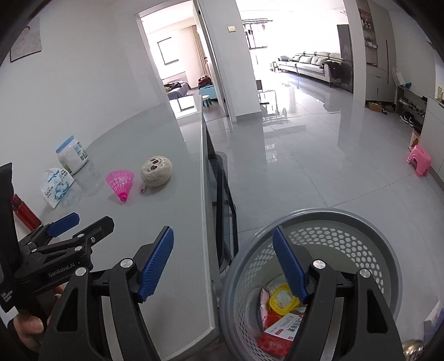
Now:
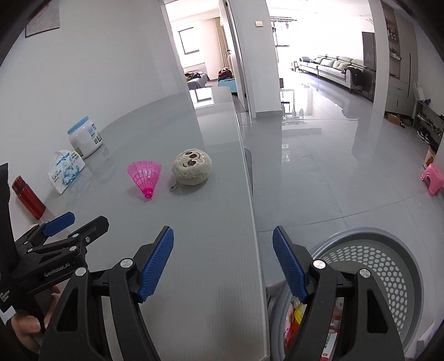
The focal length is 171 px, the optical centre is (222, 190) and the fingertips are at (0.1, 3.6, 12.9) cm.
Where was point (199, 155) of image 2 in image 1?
[160, 160]
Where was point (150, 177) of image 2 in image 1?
[124, 184]
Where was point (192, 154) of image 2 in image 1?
[155, 160]
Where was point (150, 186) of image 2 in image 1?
[124, 191]
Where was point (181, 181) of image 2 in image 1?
[148, 184]
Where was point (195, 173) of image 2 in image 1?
[156, 175]
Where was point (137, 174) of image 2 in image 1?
[114, 182]
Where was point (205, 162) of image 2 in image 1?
[164, 166]
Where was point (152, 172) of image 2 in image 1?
[125, 179]
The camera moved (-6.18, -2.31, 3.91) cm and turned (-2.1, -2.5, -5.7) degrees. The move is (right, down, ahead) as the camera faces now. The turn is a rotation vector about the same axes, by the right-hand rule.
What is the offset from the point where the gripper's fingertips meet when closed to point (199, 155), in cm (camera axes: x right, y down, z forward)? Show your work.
Same point in image 1: (160, 160)
Lens distortion: too large to triangulate
Depth ≈ 28.6 cm
Right of the camera ≈ -3.9 cm
Down from the camera ≈ -6.0 cm
Offset = (right, down, depth) − fingertips = (-3.9, -6.0, 28.6) − (0.1, 3.6, 12.9) = (-4.0, -9.6, 15.7) cm
Between the fingers? no
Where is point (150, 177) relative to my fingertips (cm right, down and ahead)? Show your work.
Same point in image 1: (124, 184)
Lens distortion: too large to triangulate
Depth ≈ 29.6 cm
Right of the camera ≈ -13.3 cm
Down from the camera ≈ -2.3 cm
Offset = (right, down, depth) − fingertips = (-13.3, -2.3, 29.6) − (0.1, 3.6, 12.9) = (-13.4, -5.9, 16.7) cm
Between the fingers? no
